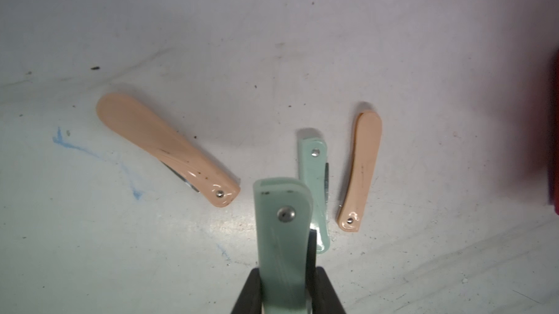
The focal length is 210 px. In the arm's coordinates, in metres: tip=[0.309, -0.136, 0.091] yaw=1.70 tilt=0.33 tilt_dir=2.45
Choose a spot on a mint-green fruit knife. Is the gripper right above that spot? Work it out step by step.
Mint-green fruit knife: pixel (283, 245)
Going straight down, the gripper lands at: (278, 275)
Error right in the image ≈ -0.002 m
Error up in the image ≈ 0.024 m
Image right, in the arm's axes = (cos(yaw), sin(yaw)) = (cos(1.70), sin(1.70)) = (-0.129, 0.992)
Image up, in the arm's axes = (-sin(yaw), cos(yaw)) = (-0.992, -0.129)
Move = error right × image right + error up × image up = -0.002 × (-0.129, 0.992) + 0.024 × (-0.992, -0.129) = (-0.024, -0.005) m
Goal = tip + move = (0.309, -0.136) + (-0.024, -0.005) = (0.285, -0.141) m
Distance to move = √((-0.024)² + (-0.005)²) = 0.025 m
Lined up (within 0.02 m)? 0.025 ≥ 0.02, so no
